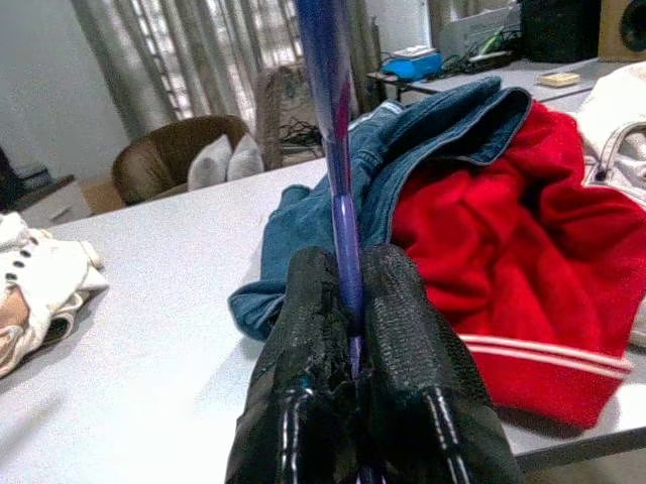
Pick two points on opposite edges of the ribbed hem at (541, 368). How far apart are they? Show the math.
Actual size: about 3.3 cm
Endpoints: (533, 412), (547, 343)
Size in pixels = sqrt((547 - 533)^2 + (412 - 343)^2) = 70 px
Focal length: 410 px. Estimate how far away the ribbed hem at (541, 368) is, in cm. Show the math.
Distance from the camera = focal length * actual size / size in pixels = 410 * 3.3 / 70 = 19.3 cm
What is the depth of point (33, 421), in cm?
31.6
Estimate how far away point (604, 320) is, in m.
0.228
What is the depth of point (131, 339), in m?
0.389
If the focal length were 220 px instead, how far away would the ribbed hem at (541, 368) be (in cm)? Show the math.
Distance from the camera = focal length * actual size / size in pixels = 220 * 3.3 / 70 = 10.4 cm
